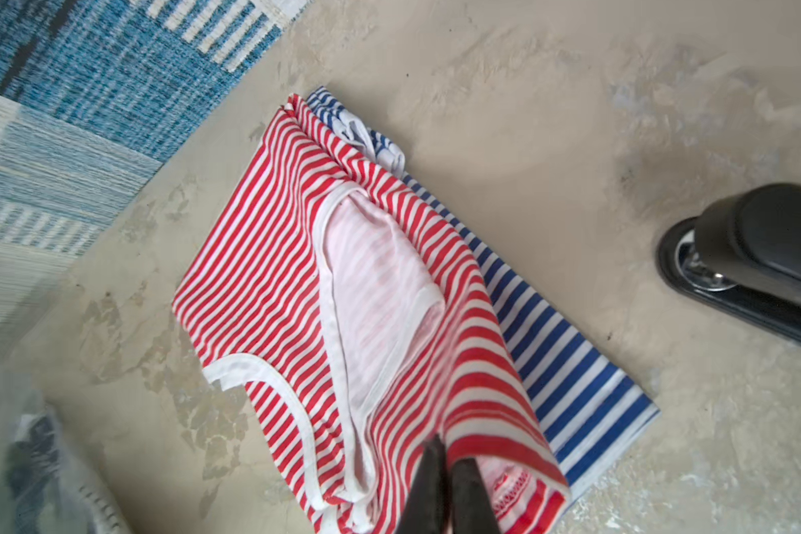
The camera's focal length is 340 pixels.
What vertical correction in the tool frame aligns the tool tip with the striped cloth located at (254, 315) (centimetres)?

Down 6.0 centimetres.

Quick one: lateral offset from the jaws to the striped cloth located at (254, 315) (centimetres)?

Left 15.1 centimetres.

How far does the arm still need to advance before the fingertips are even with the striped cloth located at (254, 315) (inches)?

About 6.3 inches.

